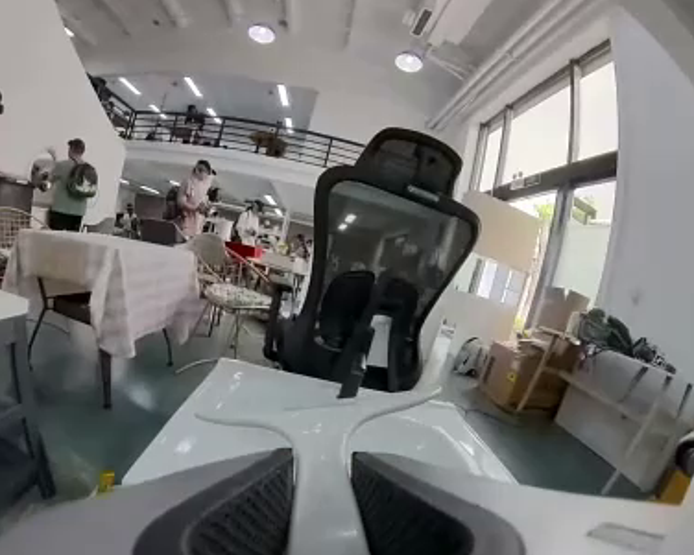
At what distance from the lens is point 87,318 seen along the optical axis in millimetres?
867

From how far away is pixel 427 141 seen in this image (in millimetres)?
745

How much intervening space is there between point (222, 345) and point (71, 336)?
1.040m

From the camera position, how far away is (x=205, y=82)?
528.0 cm

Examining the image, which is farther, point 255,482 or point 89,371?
point 89,371

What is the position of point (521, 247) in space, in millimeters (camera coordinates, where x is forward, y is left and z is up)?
(3058, -2034, 385)

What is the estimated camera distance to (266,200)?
6187mm

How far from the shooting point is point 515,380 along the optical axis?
2076mm

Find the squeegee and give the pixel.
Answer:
(327, 437)

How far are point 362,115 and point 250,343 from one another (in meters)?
5.812

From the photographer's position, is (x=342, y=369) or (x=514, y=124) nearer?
(x=342, y=369)

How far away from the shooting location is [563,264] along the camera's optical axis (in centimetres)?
302.8

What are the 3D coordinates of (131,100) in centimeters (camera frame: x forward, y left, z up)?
(484.4, 468.7, 423.5)

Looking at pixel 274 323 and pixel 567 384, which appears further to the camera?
pixel 567 384

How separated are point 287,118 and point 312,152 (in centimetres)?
108.6

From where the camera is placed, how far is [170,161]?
17.986 ft

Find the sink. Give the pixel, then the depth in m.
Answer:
[216, 399], 0.451 m

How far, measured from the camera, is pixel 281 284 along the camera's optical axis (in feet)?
3.207

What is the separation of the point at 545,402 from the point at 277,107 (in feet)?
23.409
